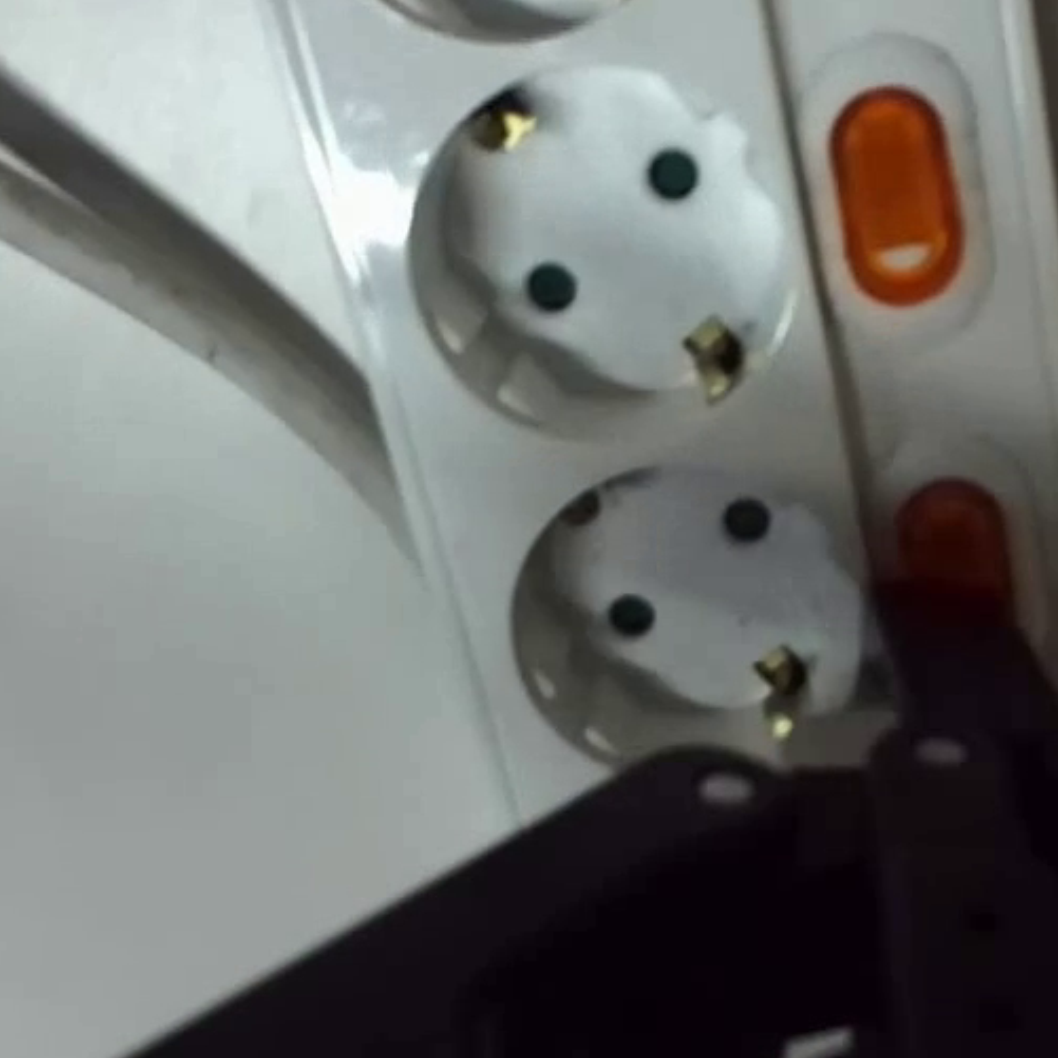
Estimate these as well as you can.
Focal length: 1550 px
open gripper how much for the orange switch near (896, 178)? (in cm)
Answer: approx. 1.1 cm
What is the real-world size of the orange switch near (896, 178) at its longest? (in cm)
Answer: approx. 2.2 cm
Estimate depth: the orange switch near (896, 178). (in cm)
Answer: approx. 15.4 cm
